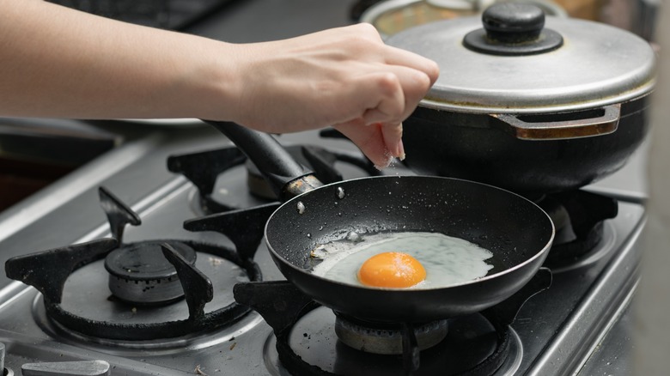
Along its longest axis, the fried egg measures 4.6 in.
The true length of the pan rim located at <408, 291>, not its pixel size, is 6.9 in.
The length of the burner cap located at <386, 336> is about 2.8 in.
Relative to the camera, the fried egg sits at a depth of 34.5 in.
The camera sees the burner cap located at <386, 336> at a depth of 33.8 in.
